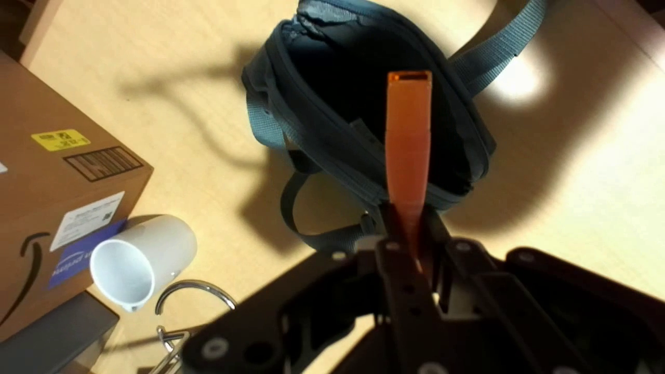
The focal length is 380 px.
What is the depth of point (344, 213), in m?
0.416
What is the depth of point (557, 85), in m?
0.337
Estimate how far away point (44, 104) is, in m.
0.433
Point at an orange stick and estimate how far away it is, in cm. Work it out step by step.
Position in the image: (409, 83)
Endpoints: (386, 164), (428, 165)
Size in pixels = √((428 − 386)² + (165 − 164)²) = 42 px
Real size ≈ 1.6 cm
Depth = focal length × real size ÷ size in pixels = 380 × 1.6 ÷ 42 = 14.5 cm
